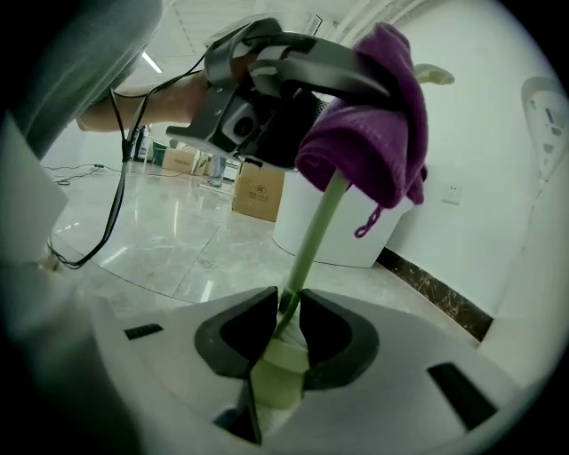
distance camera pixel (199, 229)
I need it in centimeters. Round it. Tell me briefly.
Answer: 40 cm.
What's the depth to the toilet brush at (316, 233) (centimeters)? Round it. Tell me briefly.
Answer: Its depth is about 8 cm.
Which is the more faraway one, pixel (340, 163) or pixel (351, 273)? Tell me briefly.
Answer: Pixel (351, 273) is more distant.
